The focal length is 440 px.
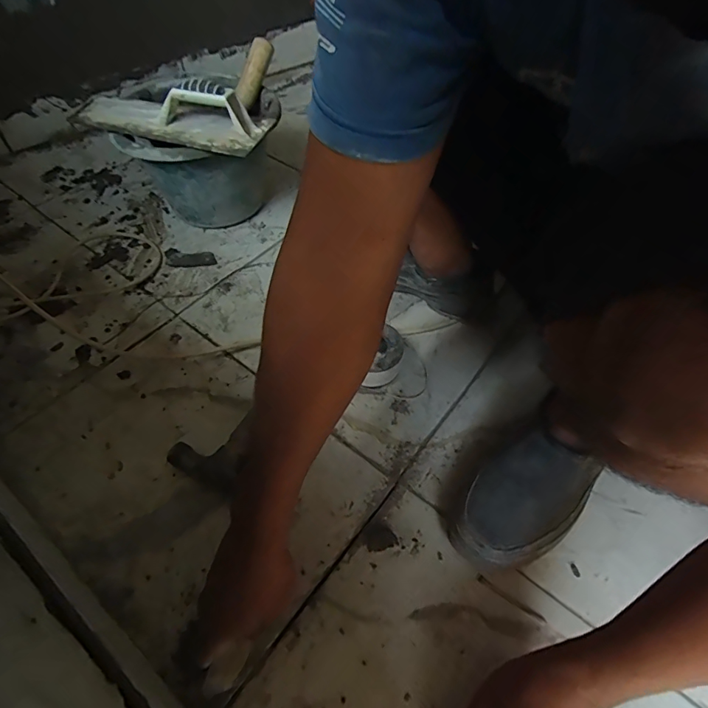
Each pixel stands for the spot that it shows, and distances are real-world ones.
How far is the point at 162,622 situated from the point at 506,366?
50.5 centimetres

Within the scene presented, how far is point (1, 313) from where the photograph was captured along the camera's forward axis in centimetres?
63.3

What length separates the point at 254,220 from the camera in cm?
80.0

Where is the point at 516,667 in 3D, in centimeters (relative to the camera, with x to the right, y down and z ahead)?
(12.9, 25.0, 35.4)

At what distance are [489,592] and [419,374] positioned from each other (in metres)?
0.27

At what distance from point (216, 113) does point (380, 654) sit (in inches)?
29.02

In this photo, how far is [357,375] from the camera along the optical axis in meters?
0.34

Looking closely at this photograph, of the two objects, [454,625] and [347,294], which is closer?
[347,294]

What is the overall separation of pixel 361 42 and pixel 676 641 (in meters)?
0.42

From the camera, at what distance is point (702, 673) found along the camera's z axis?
287 millimetres

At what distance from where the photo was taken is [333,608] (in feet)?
1.44

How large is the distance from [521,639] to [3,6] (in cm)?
124.1

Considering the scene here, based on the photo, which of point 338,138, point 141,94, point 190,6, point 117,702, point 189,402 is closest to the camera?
point 338,138

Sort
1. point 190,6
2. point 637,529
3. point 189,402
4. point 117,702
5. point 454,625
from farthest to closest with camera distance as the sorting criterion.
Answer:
point 190,6, point 189,402, point 637,529, point 454,625, point 117,702

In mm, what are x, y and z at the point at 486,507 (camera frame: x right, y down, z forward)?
(133, 153, 446)

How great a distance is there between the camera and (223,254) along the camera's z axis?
74.9cm

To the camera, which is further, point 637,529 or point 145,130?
point 145,130

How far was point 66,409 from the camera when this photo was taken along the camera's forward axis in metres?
0.57

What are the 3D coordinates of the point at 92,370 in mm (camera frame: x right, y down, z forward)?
(-356, 23, 605)

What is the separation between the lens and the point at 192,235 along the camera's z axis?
30.62 inches

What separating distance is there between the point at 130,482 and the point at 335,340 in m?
0.35

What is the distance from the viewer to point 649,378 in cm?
16.1

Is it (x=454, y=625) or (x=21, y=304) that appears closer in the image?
(x=454, y=625)
